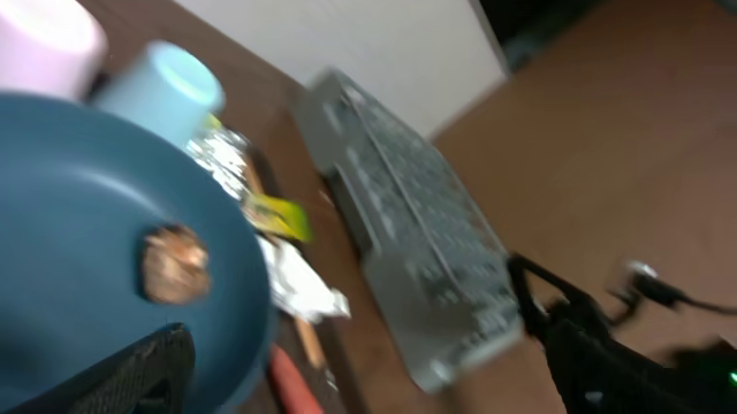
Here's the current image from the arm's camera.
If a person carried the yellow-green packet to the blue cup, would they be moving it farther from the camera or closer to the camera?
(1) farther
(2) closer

2

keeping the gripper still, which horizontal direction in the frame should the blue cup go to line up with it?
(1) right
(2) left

1

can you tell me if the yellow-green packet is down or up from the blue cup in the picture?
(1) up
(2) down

2

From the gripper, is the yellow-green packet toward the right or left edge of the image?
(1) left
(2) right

1

